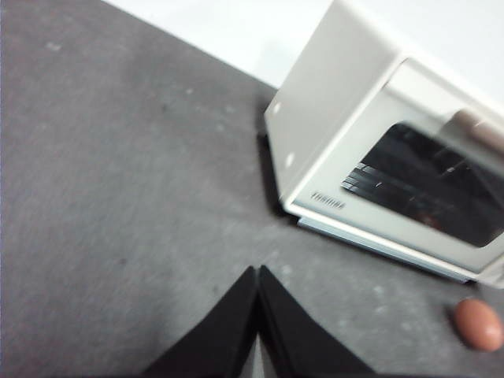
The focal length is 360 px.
[request] How far should the end effector advance along its axis to be level with the oven at [370, 158]?
1: 22.5 cm 2: 42.3 cm 3: 12.0 cm 4: 79.4 cm
[reply] 1
[request] Move the jaws to point at the egg at [479, 324]: how far each way?
1: left by 24.6 cm, down by 21.1 cm 2: left by 24.6 cm, up by 21.1 cm 3: right by 24.6 cm, down by 21.1 cm 4: right by 24.6 cm, up by 21.1 cm
[reply] 3
[request] The oven at [370, 158] right of the gripper?
1: No 2: Yes
[reply] 2
[request] What is the distance between the camera and the egg at [479, 324]?
1: 40.0 cm 2: 28.3 cm
[reply] 1
